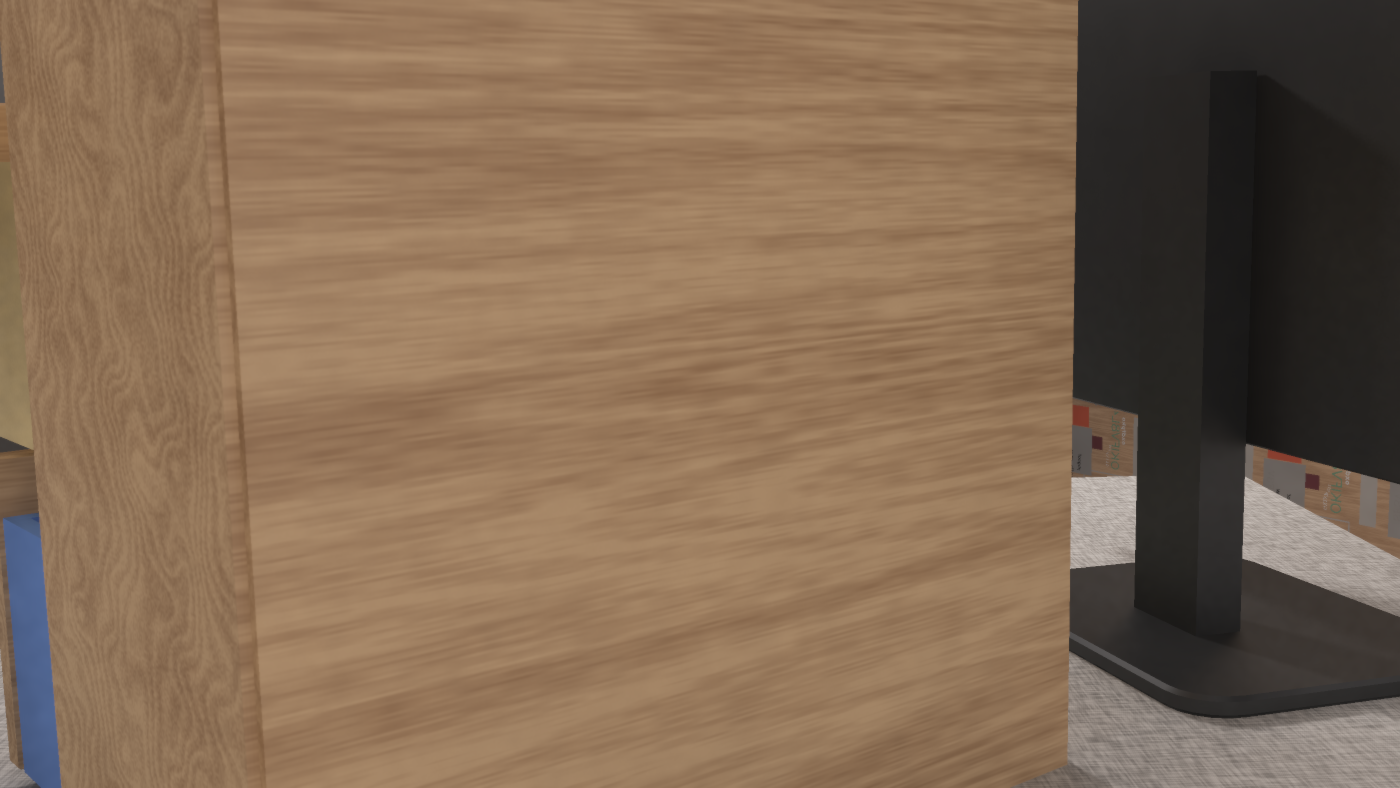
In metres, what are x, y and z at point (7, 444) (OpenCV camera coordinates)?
(-1.299, 0.095, 2.933)

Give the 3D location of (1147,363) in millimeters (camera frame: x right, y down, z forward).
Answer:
(225, -15, 787)

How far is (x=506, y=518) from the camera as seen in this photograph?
0.447m

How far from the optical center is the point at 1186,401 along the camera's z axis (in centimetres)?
75.6

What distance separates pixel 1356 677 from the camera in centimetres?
69.6

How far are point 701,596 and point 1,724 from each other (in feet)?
1.256

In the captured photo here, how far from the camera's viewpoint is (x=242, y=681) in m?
0.404

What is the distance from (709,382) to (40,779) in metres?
0.323

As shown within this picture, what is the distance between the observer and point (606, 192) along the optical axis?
458 millimetres

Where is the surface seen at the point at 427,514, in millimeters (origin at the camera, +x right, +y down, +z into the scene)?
(-75, 33, 430)

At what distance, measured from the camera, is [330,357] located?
1.336 feet

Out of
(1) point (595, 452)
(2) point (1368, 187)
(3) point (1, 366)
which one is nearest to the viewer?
(1) point (595, 452)

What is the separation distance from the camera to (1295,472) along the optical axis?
12.437 ft

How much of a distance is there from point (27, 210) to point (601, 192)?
0.633ft

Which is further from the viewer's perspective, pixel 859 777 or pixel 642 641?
pixel 859 777

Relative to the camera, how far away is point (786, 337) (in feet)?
1.669

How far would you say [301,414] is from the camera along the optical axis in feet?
1.325

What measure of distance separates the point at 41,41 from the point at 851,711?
13.42 inches

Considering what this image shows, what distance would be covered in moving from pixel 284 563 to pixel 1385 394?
47.5 cm

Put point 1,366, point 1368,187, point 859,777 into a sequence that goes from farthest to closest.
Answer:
point 1368,187 → point 1,366 → point 859,777

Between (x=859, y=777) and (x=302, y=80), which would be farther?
(x=859, y=777)

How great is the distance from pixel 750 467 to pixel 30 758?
324 mm
